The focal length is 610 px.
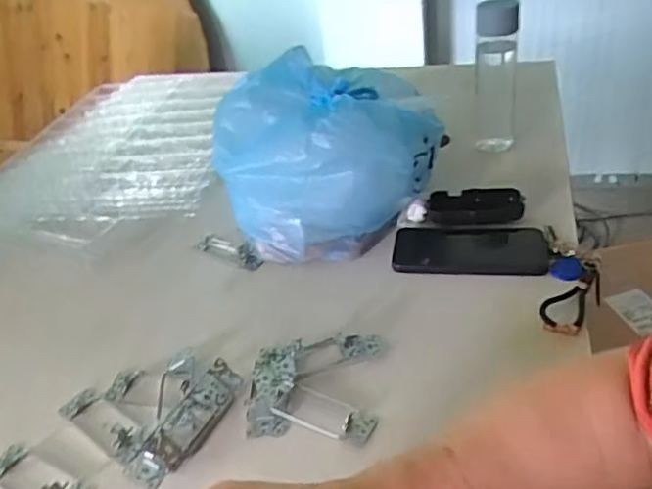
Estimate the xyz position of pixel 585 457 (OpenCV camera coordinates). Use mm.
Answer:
(165, 135, 386)

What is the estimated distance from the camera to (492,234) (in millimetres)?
716

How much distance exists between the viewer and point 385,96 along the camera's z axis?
0.72 m

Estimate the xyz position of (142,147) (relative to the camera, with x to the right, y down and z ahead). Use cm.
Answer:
(-27.0, -14.3, 89.3)

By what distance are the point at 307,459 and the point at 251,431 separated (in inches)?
2.22

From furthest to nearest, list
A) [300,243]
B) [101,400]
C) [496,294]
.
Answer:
[300,243] → [496,294] → [101,400]

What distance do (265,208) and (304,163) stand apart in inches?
2.72

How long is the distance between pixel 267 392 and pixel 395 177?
0.973 feet

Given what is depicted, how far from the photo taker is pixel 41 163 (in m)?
0.92

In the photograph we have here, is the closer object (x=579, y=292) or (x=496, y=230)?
(x=579, y=292)

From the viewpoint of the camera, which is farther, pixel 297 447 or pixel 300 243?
pixel 300 243

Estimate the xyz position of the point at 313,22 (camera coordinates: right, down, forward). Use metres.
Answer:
(-0.036, -0.663, 1.808)

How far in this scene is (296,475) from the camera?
492mm

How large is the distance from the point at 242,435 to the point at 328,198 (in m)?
0.28

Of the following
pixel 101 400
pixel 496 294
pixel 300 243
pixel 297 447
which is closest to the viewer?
pixel 297 447

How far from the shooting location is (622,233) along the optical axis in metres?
1.88

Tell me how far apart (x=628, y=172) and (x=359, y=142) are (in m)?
1.56

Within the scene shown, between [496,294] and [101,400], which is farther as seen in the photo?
[496,294]

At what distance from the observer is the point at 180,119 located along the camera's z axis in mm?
975

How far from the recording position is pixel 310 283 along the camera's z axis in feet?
2.13

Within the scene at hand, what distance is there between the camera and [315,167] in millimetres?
665

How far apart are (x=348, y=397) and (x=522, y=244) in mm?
313

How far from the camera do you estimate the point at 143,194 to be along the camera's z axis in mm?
793
